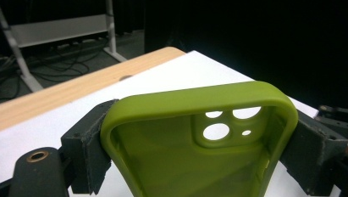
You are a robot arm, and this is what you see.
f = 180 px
Operator: Tell me if the white table at (174, 76) is farther away than the green phone case at (195, 145). Write 1 for yes and 0 for no.
Robot: 1
Operator: How do the spot at pixel (213, 23) and the spot at pixel (140, 52) compare, which is closer to the camera?
Robot: The spot at pixel (213, 23) is nearer.
Operator: Say the depth of the spot at pixel (174, 149).
Robot: 8.5 cm.
Operator: What is the depth value of the spot at pixel (86, 23)?
Robot: Its depth is about 161.8 cm.
Operator: The spot at pixel (37, 39) and the spot at pixel (337, 42): which one is nearer to the camera?
Robot: It looks like the spot at pixel (337, 42) is nearer.
